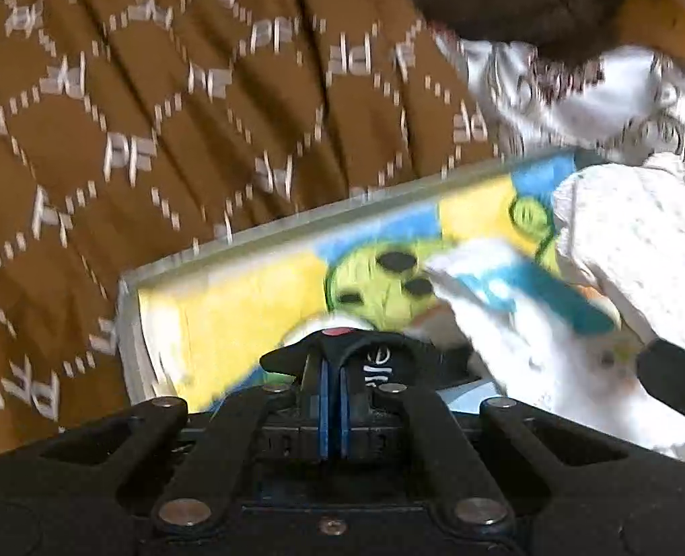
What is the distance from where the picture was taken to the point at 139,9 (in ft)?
0.985

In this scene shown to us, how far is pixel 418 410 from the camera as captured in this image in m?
0.097

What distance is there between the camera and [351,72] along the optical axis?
327 mm

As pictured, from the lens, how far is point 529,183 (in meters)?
0.353

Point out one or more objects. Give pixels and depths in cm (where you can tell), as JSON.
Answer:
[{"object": "brown patterned quilt", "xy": [73, 105], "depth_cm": 26.7}, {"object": "shallow metal tray", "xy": [167, 273], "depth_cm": 26.6}, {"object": "dark sock", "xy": [382, 368]}]

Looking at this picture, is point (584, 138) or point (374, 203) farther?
point (584, 138)

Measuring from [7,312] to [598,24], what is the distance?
61.7 centimetres

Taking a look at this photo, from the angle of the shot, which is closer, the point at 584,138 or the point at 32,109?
the point at 32,109

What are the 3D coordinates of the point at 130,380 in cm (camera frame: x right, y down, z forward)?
(-9.8, 4.9, 21.6)

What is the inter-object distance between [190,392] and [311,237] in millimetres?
120

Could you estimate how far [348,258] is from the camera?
30.4 cm

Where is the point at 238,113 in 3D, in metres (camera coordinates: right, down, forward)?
(-0.067, -0.105, 0.307)

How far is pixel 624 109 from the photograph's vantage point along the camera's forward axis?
1.318ft

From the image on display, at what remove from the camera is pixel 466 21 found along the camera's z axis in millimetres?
537

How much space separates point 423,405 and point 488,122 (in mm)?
412

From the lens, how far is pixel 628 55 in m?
0.423

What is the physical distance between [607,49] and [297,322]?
1.566ft

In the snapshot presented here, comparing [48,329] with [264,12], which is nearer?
[48,329]
